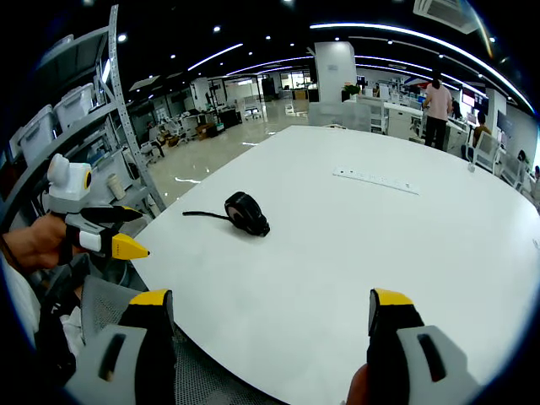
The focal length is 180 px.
Prompt: Now determine: the spot at (149, 140) or the spot at (340, 131), which is farther from the camera?
Response: the spot at (149, 140)

Prompt: Depth check: which is nearer the camera, the spot at (175, 99) or the spot at (266, 159)?
Response: the spot at (266, 159)

Prompt: hey which is further back, the spot at (231, 74) or the spot at (303, 150)
Response: the spot at (231, 74)

Prompt: I want to know how far the spot at (258, 85) is from the camera. Use m.
Response: 4.92 m

Prompt: How far is the spot at (258, 85) away from the spot at (266, 159)? Use m.
Response: 5.72 m

